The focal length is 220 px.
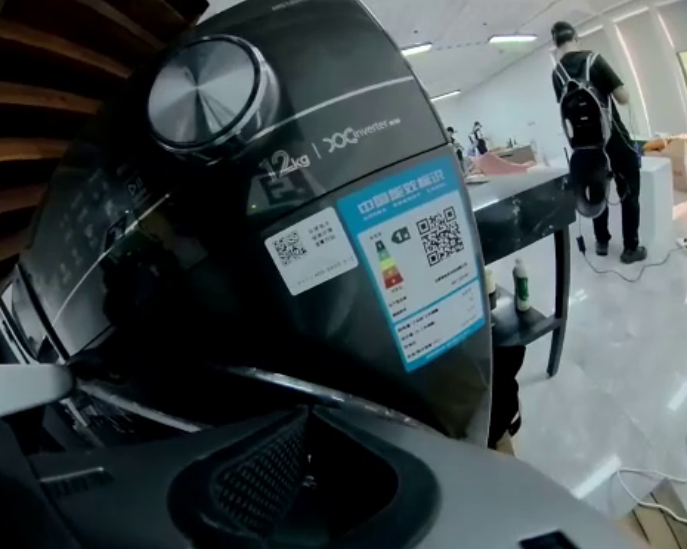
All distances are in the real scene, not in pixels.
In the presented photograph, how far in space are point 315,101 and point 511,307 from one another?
107.3 centimetres

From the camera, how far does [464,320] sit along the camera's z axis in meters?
0.14

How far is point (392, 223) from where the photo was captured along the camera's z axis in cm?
11.4

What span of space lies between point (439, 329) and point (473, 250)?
0.05 m

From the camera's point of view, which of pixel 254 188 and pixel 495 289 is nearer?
pixel 254 188

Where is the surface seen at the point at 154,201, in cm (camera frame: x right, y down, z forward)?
(-10.3, -4.4, 9.6)

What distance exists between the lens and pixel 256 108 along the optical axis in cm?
8.3

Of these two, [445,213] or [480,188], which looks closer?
[445,213]

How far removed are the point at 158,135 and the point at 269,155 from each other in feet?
0.18

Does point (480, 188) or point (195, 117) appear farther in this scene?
point (480, 188)

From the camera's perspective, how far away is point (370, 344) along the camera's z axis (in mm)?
130

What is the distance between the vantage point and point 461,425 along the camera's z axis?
0.17m

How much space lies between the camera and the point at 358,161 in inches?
4.13

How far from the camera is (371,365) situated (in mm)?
134

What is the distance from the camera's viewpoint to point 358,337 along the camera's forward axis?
12.7cm

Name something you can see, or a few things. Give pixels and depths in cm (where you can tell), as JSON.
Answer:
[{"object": "person", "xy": [593, 95]}, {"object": "blue energy label", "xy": [415, 272], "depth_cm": 12.2}, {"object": "round knob", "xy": [210, 92]}]

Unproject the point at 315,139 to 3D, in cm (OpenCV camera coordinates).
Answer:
(-1.2, -6.5, 10.0)

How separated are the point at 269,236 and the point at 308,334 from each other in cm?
6.2
